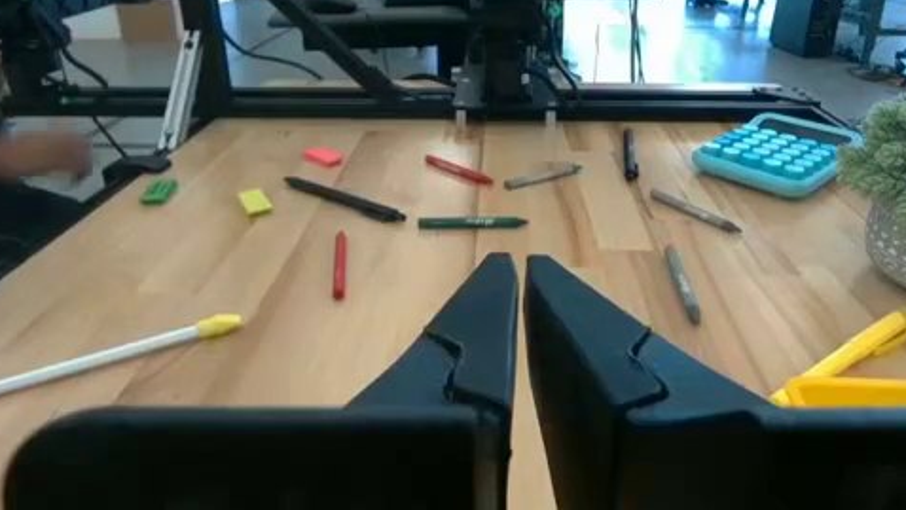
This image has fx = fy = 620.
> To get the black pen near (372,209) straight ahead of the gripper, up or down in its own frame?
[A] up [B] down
B
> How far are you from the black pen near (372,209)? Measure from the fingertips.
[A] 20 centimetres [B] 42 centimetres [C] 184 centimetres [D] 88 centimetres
B
